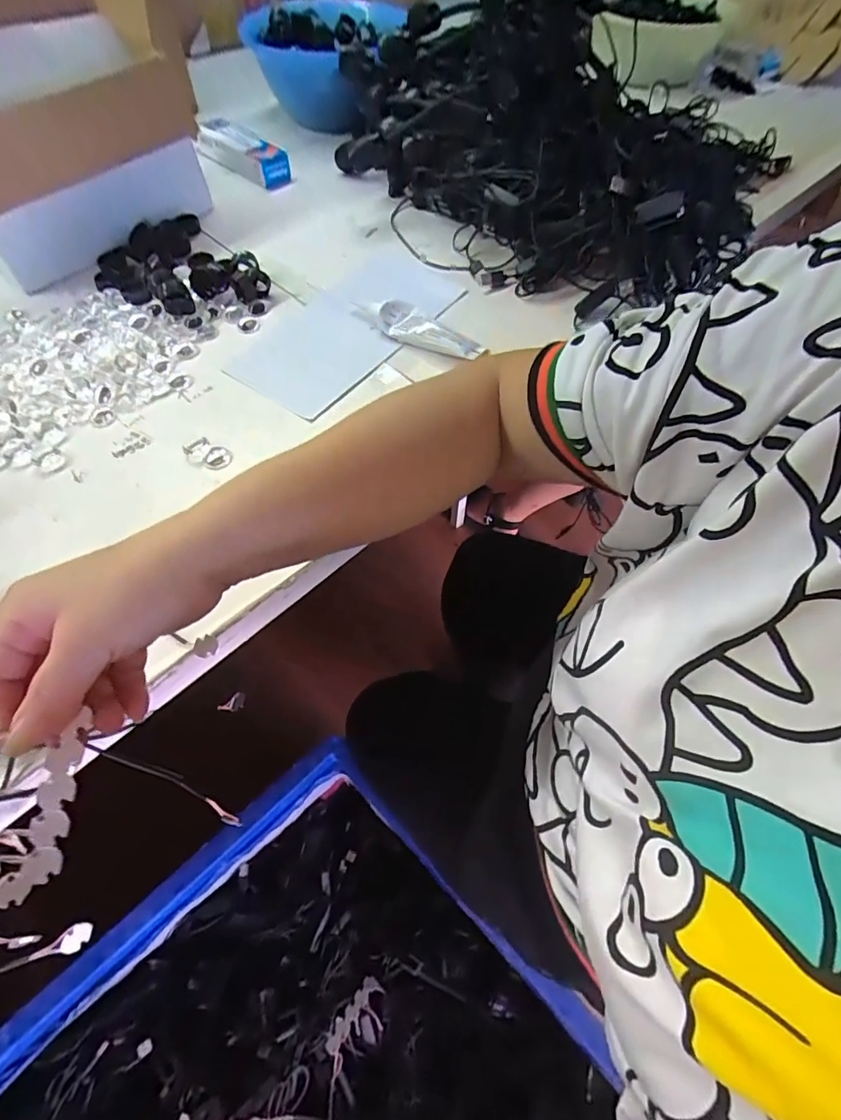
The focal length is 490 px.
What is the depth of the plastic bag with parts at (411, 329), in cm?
47.2
